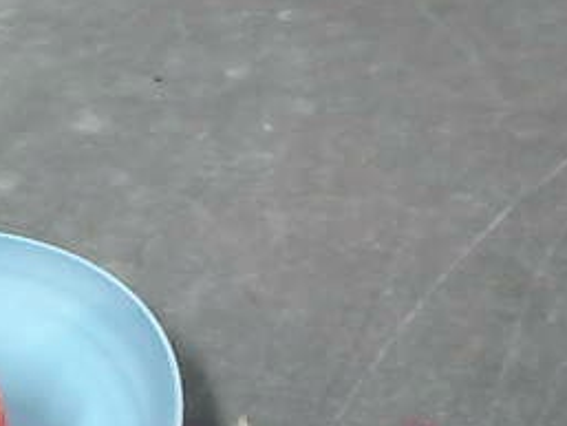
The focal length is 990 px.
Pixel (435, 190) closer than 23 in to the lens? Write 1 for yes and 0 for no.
1
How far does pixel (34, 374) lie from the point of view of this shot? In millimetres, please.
311 mm.
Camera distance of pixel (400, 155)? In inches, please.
17.1 in.
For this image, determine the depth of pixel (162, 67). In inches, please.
20.4 in.
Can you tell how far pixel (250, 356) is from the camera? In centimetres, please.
32.5 cm.
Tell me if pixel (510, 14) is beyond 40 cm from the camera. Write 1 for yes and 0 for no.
1
